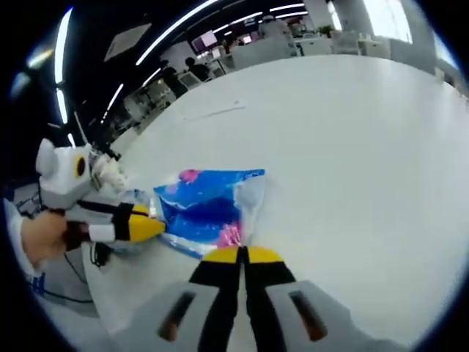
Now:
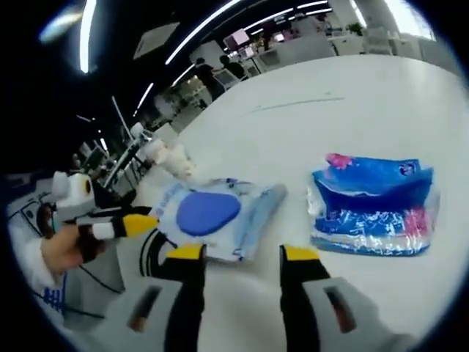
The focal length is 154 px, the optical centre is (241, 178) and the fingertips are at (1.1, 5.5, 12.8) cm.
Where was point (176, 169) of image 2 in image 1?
[113, 180]
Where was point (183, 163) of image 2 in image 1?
[116, 176]
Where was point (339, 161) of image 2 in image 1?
[190, 176]
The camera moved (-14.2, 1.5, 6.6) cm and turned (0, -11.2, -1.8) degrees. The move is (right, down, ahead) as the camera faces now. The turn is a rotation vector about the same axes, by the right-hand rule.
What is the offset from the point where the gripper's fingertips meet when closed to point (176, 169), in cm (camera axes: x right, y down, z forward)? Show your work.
In image 1: (113, 180)
Lens distortion: too large to triangulate
Depth ≈ 28.8 cm
Right of the camera ≈ -12.8 cm
Down from the camera ≈ -1.9 cm
From the fingertips = (right, down, depth) - fingertips = (-12.8, -1.9, 28.8) - (1.1, 5.5, 12.8) = (-13.9, -7.4, 16.0) cm
Between the fingers? no
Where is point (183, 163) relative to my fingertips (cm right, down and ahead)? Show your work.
In image 1: (116, 176)
Lens distortion: too large to triangulate
Depth ≈ 29.6 cm
Right of the camera ≈ -11.7 cm
Down from the camera ≈ -3.1 cm
From the fingertips = (right, down, depth) - fingertips = (-11.7, -3.1, 29.6) - (1.1, 5.5, 12.8) = (-12.8, -8.6, 16.8) cm
Between the fingers? no
